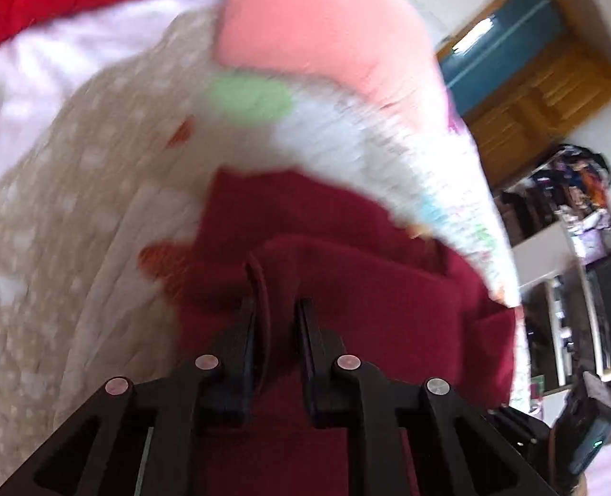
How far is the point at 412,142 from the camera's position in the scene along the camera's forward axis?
1.359 feet

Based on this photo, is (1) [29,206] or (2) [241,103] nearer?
(1) [29,206]

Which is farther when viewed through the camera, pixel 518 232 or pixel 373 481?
pixel 518 232

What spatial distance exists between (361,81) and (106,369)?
1.277 feet

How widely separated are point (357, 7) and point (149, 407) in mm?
383

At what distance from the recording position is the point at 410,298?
0.184m

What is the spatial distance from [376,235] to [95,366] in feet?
0.705

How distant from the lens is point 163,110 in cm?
18.9

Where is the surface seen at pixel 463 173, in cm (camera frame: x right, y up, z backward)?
(33.1, 15.0, -53.1)

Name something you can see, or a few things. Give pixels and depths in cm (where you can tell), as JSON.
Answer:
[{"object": "dark red garment", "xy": [328, 475], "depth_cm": 13.3}, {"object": "wooden door", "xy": [543, 85]}, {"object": "quilt", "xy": [42, 261], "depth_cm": 10.3}, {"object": "pink pillow", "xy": [328, 23], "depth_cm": 24.3}]

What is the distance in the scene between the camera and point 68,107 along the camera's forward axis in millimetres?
136

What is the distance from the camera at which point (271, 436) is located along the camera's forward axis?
0.133 m

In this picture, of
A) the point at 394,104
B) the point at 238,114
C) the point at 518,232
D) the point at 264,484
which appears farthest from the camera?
the point at 518,232

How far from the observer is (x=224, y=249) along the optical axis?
0.156 meters

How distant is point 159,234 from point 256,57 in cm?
20.1

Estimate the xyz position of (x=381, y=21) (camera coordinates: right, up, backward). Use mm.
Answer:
(101, 274, -272)

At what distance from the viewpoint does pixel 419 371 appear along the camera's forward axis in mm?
174

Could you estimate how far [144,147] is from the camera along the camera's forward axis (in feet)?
0.549
